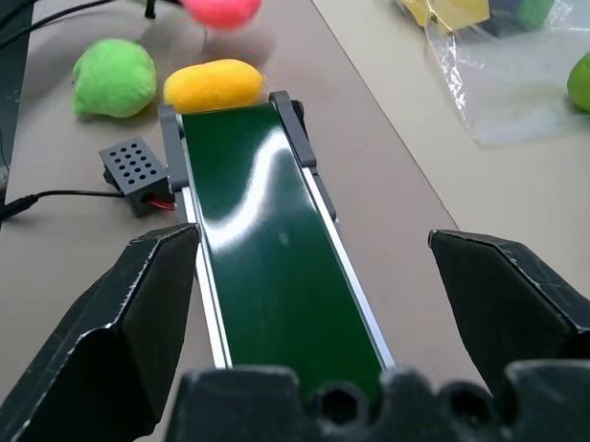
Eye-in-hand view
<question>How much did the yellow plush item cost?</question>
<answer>Can't tell from the photo.</answer>
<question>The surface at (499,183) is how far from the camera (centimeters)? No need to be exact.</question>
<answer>37</answer>
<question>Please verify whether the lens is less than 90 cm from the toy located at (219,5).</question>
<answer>yes</answer>
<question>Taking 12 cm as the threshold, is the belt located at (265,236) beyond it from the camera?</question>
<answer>yes</answer>
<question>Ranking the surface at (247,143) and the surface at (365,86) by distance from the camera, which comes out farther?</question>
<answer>surface at (365,86)</answer>
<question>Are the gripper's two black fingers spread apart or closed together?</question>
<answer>The two black fingers are spread apart.</answer>
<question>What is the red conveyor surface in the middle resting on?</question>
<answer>It's green, not red, and rests on a table.</answer>
